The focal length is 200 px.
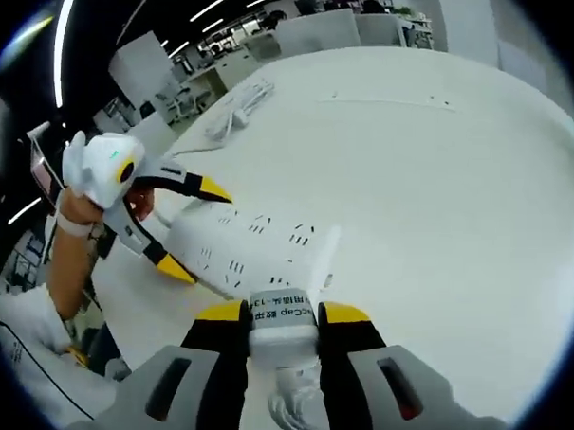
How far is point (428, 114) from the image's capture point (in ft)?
0.748

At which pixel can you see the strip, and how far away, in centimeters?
[255, 251], 17.0 centimeters

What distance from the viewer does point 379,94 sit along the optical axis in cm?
29.7

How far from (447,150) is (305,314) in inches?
9.87

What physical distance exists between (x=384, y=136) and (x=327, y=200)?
127mm

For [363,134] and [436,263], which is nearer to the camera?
[436,263]

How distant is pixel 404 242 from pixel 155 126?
217.3 centimetres

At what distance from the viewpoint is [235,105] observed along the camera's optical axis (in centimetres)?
37.7

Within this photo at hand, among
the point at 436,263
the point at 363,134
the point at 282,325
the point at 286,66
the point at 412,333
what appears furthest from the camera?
the point at 286,66

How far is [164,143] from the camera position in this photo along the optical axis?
1678 mm

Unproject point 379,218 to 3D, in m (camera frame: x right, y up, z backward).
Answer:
(0.086, -0.003, -0.174)

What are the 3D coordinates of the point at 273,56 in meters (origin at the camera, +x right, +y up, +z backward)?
(-0.129, 1.663, -1.611)

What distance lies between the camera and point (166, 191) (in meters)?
0.357

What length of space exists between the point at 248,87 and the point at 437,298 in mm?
521

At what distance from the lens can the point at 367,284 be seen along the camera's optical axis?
14.6 cm

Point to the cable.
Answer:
(241, 104)

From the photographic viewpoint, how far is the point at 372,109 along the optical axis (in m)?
0.275

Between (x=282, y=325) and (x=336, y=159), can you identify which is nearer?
(x=282, y=325)

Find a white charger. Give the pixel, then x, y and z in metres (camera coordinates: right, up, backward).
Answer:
[282,324], at (-0.002, -0.051, -0.083)

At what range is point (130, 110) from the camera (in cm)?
308.1
